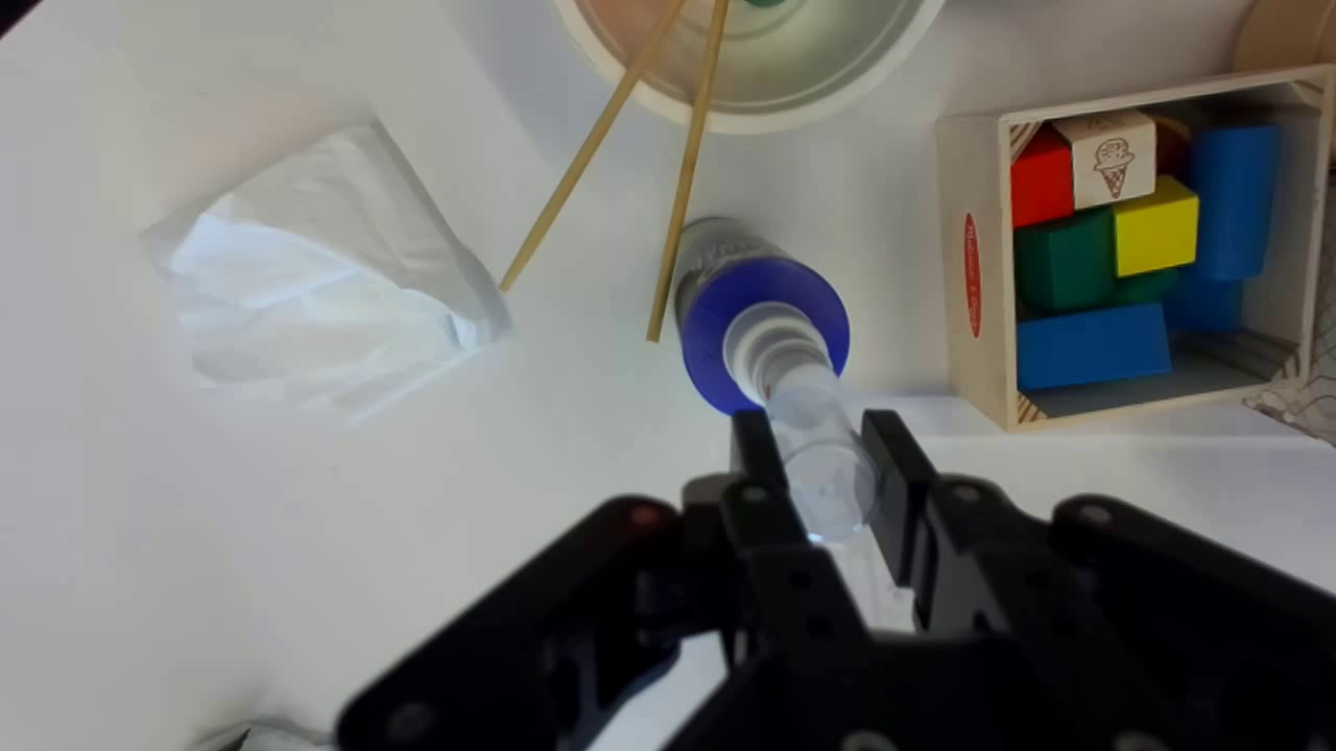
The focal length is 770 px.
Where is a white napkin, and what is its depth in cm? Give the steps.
Location: (336, 295)
Opposite edges: (193, 354), (446, 226)
Apparent size = √((446 − 193)² + (354 − 226)²) = 284 px
Physical size ≈ 13.0 cm
Depth = focal length × physical size / apparent size = 770 × 13.0 / 284 = 35.2 cm
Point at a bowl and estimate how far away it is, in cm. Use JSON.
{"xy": [814, 50], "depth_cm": 32.0}
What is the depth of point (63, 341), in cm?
35.2
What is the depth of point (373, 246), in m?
0.33
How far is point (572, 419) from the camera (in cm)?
37.9
